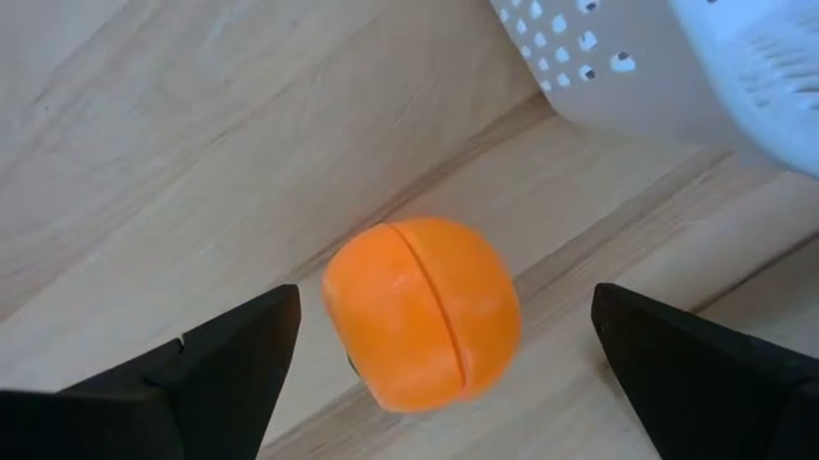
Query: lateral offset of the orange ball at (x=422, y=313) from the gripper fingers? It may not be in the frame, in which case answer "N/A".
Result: Just about 8 mm to the left.
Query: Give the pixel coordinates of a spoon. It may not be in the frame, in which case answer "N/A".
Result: N/A
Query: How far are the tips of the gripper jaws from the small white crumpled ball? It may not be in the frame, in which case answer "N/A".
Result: N/A
